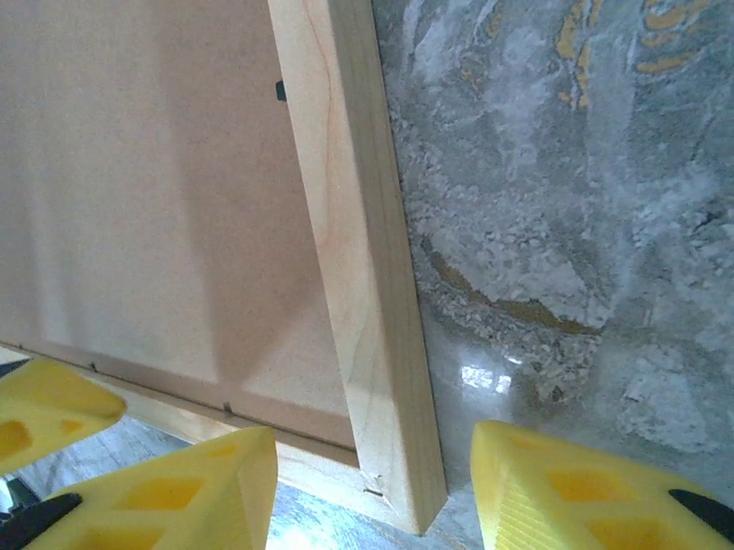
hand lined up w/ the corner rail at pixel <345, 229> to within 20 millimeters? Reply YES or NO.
NO
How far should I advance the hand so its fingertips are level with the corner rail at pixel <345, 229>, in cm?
Close to 2.2 centimeters.
